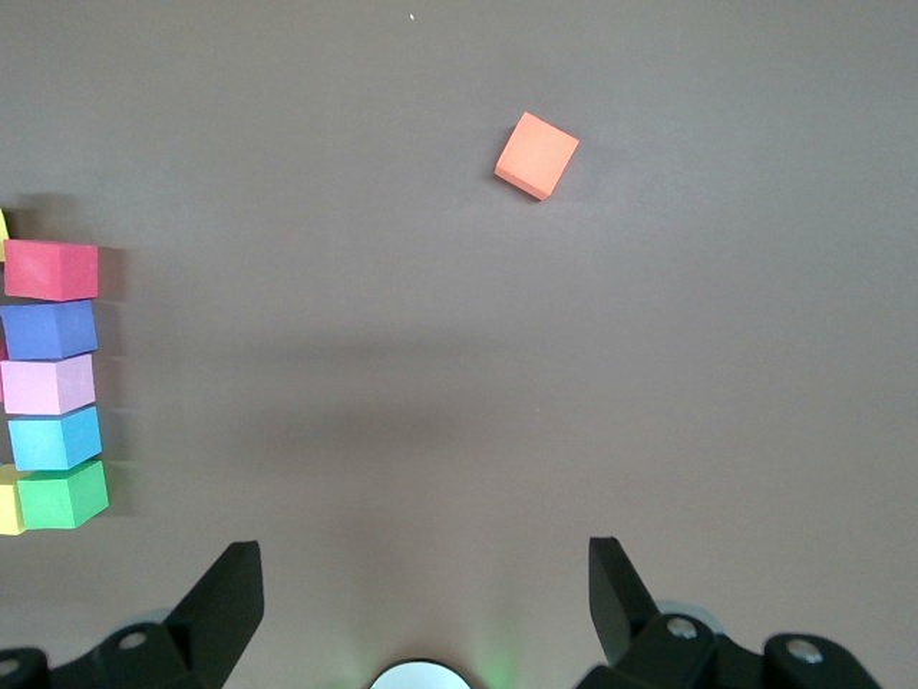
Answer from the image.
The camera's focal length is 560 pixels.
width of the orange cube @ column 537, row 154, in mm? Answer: Around 61 mm across.
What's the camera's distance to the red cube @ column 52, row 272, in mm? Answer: Somewhere near 586 mm.
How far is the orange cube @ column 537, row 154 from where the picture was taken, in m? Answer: The camera is 0.548 m from the orange cube @ column 537, row 154.
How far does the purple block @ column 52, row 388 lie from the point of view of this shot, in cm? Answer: Roughly 60.9 cm from the viewpoint.
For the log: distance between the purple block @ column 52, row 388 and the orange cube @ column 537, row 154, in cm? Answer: Around 58.2 cm, point to point.
